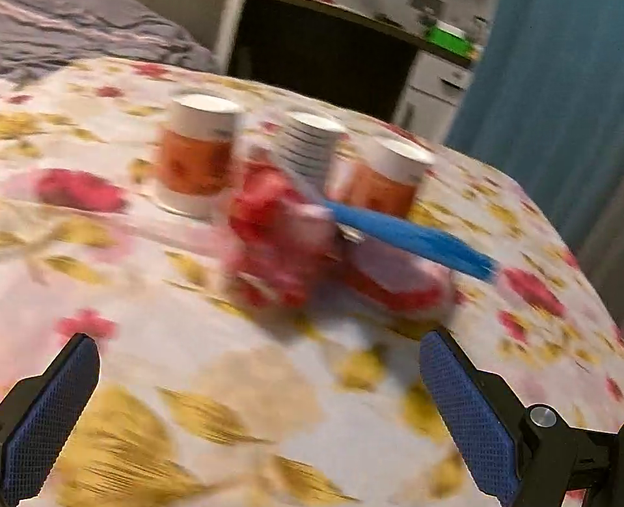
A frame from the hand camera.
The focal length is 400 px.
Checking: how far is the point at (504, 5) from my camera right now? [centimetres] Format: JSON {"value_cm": 105.0}
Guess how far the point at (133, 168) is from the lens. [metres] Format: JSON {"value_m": 0.306}
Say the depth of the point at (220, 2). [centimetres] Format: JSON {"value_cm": 135.7}
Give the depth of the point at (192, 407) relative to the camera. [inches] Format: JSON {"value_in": 6.7}
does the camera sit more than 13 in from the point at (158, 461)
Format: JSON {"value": false}
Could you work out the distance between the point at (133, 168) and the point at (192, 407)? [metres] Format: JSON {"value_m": 0.221}
